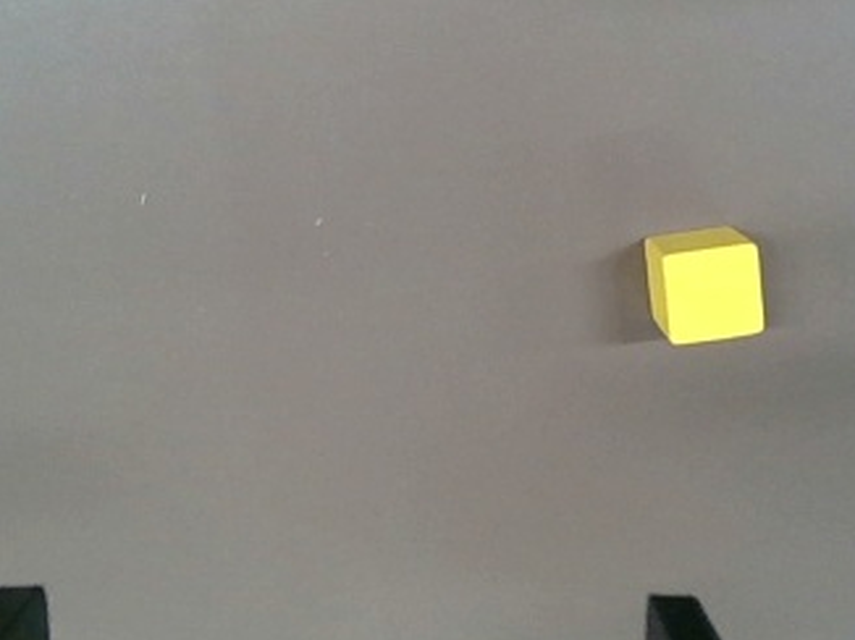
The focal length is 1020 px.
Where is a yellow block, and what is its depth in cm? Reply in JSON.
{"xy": [706, 271], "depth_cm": 52.5}
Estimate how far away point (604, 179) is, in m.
0.56
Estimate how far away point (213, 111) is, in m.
0.56
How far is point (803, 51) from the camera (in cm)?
54.7
